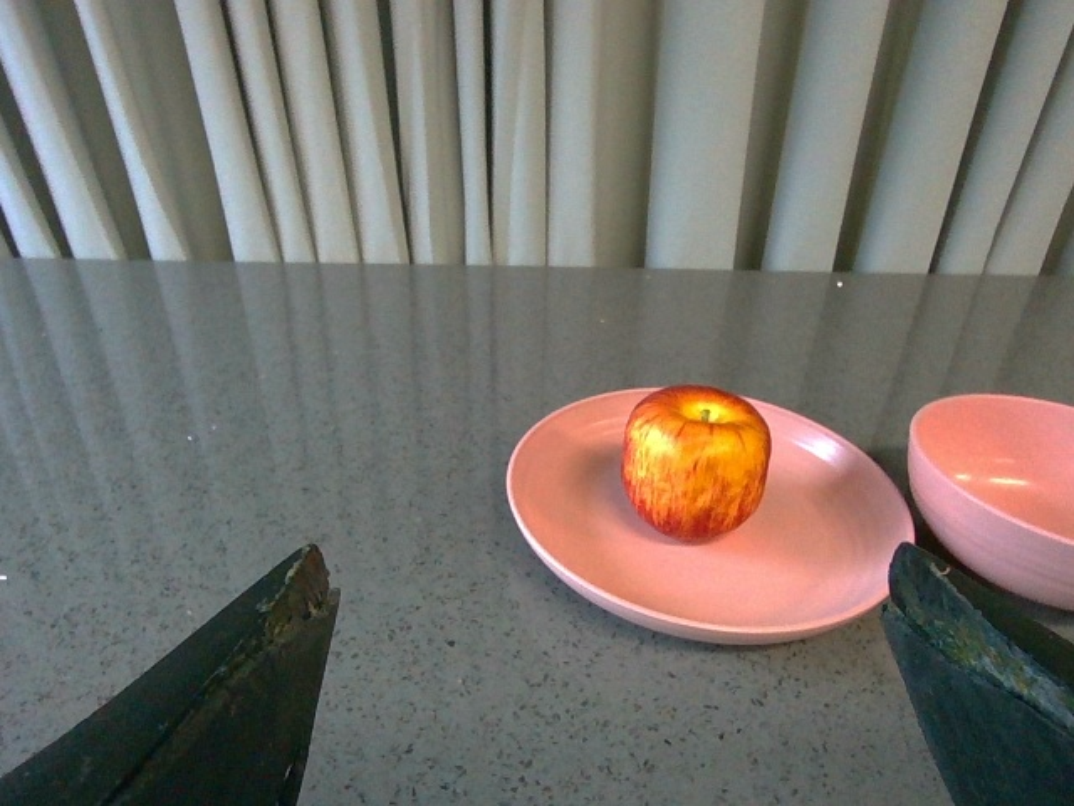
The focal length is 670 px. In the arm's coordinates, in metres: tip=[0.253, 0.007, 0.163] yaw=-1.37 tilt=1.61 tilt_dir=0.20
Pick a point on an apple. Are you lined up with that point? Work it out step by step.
Apple: at (697, 462)
Going straight down, the gripper lands: below the picture
Error right in the picture ≈ 0.065 m
Error up in the picture ≈ 0.170 m
Picture right, in the arm's axes = (cos(yaw), sin(yaw)) = (cos(-1.37), sin(-1.37)) = (0.199, -0.980)
Picture up, in the arm's axes = (-sin(yaw), cos(yaw)) = (0.980, 0.199)
Move = error right × picture right + error up × picture up = 0.065 × (0.199, -0.980) + 0.170 × (0.980, 0.199) = (0.180, -0.030) m
Goal = tip + move = (0.253, 0.007) + (0.180, -0.030) = (0.433, -0.023) m
Distance to move = √(0.180² + (-0.030)²) = 0.182 m
Lined up (within 0.02 m)? 0.182 ≥ 0.02, so no
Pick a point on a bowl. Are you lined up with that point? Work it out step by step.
Bowl: at (1002, 492)
Going straight down, the gripper lands: below the picture
Error right in the picture ≈ 0.250 m
Error up in the picture ≈ 0.219 m
Picture right, in the arm's axes = (cos(yaw), sin(yaw)) = (cos(-1.37), sin(-1.37)) = (0.199, -0.980)
Picture up, in the arm's axes = (-sin(yaw), cos(yaw)) = (0.980, 0.199)
Move = error right × picture right + error up × picture up = 0.250 × (0.199, -0.980) + 0.219 × (0.980, 0.199) = (0.264, -0.201) m
Goal = tip + move = (0.253, 0.007) + (0.264, -0.201) = (0.517, -0.194) m
Distance to move = √(0.264² + (-0.201)²) = 0.332 m
Lined up (within 0.02 m)? 0.332 ≥ 0.02, so no
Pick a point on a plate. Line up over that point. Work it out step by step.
Plate: at (791, 578)
Going straight down, the gripper lands: below the picture
Error right in the picture ≈ 0.115 m
Error up in the picture ≈ 0.158 m
Picture right, in the arm's axes = (cos(yaw), sin(yaw)) = (cos(-1.37), sin(-1.37)) = (0.199, -0.980)
Picture up, in the arm's axes = (-sin(yaw), cos(yaw)) = (0.980, 0.199)
Move = error right × picture right + error up × picture up = 0.115 × (0.199, -0.980) + 0.158 × (0.980, 0.199) = (0.178, -0.081) m
Goal = tip + move = (0.253, 0.007) + (0.178, -0.081) = (0.431, -0.074) m
Distance to move = √(0.178² + (-0.081)²) = 0.196 m
Already lined up (within 0.02 m)? 0.196 ≥ 0.02, so no
